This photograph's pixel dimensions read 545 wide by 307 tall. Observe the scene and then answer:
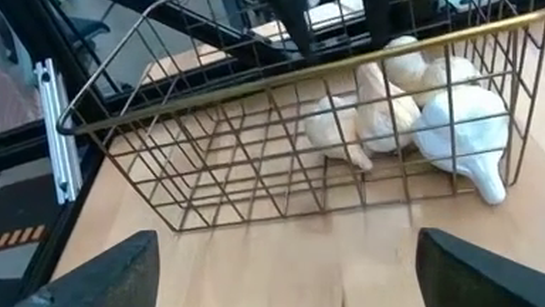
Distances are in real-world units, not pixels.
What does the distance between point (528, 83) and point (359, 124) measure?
14.2 centimetres

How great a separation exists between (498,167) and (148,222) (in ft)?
0.89

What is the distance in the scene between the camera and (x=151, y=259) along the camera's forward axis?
94 millimetres

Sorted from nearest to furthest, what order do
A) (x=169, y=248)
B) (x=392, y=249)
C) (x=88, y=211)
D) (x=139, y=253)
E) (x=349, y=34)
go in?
(x=139, y=253) → (x=392, y=249) → (x=169, y=248) → (x=88, y=211) → (x=349, y=34)

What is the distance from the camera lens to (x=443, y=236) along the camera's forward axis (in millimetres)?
100

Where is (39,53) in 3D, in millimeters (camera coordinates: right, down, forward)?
(-236, -101, 454)

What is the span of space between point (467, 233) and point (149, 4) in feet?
1.15

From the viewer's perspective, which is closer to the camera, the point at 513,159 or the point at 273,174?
the point at 513,159

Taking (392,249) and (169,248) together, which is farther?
(169,248)

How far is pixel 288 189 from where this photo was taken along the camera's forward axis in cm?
36.1

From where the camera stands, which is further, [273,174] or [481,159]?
[273,174]

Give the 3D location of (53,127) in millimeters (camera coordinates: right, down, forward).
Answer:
(-227, -27, 463)

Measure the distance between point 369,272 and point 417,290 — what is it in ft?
0.10

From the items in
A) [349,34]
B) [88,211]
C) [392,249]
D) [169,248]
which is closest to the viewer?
[392,249]

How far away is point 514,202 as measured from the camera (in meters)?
0.29

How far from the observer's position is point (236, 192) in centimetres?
36.9

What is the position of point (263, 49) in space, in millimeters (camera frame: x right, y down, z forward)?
(-10, -105, 475)

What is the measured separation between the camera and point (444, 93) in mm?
304

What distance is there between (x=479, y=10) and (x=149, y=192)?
345 millimetres

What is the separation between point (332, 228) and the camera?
31.6 cm

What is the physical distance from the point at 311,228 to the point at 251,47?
0.23 meters

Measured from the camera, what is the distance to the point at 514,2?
458mm

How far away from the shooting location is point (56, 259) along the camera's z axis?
39.2cm
